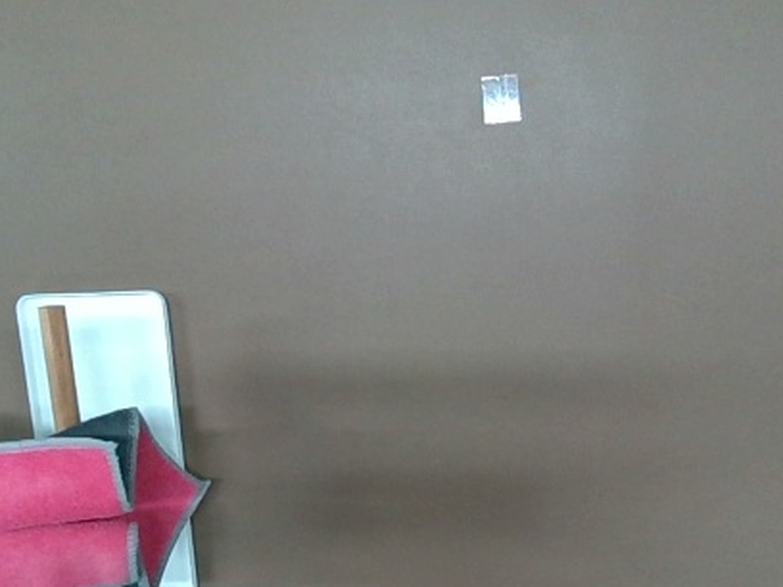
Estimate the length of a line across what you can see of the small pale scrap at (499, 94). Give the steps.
Physical span ≈ 3.1 cm
Edges: (498, 76), (502, 124)
Span in the image = √((502 - 498)² + (124 - 76)²) = 48 px
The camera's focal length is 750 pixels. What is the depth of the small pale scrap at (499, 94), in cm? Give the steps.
Depth = focal length · physical span / span in the image = 750 · 3.1 / 48 = 48.4 cm
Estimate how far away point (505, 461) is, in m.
0.544
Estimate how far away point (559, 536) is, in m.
0.554
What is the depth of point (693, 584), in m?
0.558
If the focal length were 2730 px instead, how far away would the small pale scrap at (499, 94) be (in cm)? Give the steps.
Depth = focal length · physical span / span in the image = 2730 · 3.1 / 48 = 176.3 cm
